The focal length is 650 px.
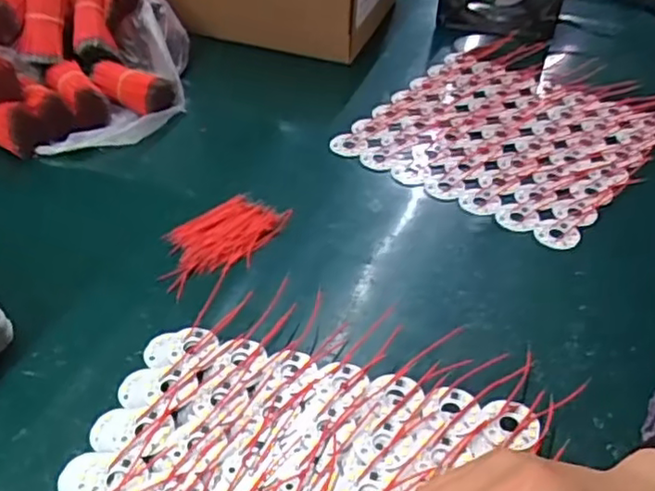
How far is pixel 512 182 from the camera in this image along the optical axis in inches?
20.58

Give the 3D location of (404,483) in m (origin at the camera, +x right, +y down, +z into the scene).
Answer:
(0.038, 0.118, 0.313)

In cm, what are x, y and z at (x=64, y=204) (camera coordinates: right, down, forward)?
(-20.8, -3.0, 50.9)

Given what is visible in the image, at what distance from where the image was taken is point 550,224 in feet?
1.599

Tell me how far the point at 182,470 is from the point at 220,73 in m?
0.437

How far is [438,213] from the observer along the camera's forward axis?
1.618 feet

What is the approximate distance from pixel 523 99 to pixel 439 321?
281mm

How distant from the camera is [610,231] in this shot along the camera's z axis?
48.4cm

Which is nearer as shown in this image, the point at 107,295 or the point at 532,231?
the point at 107,295

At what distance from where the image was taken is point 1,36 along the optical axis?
1.890 ft

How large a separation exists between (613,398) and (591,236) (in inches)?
5.67

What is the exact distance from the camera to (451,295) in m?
0.437

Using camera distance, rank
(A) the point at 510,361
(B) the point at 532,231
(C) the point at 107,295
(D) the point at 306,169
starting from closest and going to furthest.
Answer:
(A) the point at 510,361 < (C) the point at 107,295 < (B) the point at 532,231 < (D) the point at 306,169

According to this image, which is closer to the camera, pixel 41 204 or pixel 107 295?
pixel 107 295

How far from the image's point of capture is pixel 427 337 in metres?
0.408

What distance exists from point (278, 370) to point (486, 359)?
0.124 meters

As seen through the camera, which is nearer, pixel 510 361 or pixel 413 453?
pixel 413 453

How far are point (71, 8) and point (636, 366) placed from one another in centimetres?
53.1

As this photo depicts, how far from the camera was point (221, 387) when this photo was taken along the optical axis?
0.358m

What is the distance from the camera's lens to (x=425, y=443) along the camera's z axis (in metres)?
0.334

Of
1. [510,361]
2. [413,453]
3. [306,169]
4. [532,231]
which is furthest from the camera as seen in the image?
[306,169]

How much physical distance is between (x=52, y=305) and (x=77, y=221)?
9.1cm

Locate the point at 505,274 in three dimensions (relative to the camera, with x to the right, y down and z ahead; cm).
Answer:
(12.0, 2.2, 45.0)
